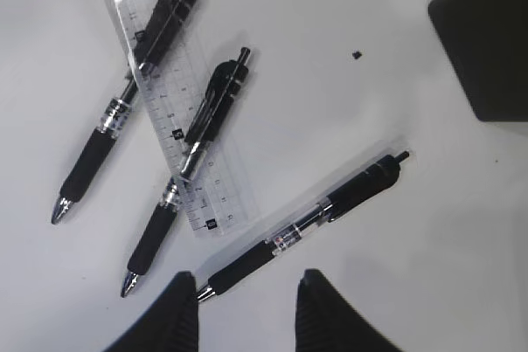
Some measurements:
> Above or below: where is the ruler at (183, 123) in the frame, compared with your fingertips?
Above.
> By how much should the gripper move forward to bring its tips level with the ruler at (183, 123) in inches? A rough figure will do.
5
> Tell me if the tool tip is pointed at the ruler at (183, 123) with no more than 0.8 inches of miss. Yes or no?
No.
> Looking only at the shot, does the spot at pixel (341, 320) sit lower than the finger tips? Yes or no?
Yes.
